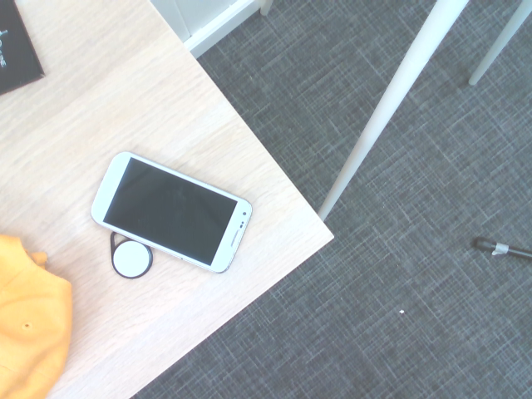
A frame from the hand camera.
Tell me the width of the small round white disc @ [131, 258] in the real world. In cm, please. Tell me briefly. To fit around the small round white disc @ [131, 258], the fingers should spread 3.7 cm.
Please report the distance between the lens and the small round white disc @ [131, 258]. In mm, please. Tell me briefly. The small round white disc @ [131, 258] sits 429 mm from the camera.
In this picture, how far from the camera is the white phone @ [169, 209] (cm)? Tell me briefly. Measured from the camera, the white phone @ [169, 209] is 42.6 cm away.
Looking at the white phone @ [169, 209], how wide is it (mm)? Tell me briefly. The width across the white phone @ [169, 209] works out to 67 mm.
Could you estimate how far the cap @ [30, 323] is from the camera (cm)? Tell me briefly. Relative to the camera, the cap @ [30, 323] sits at a depth of 37.7 cm.
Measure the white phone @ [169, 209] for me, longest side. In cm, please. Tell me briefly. The object referred to as the white phone @ [169, 209] is roughly 13.0 cm long.
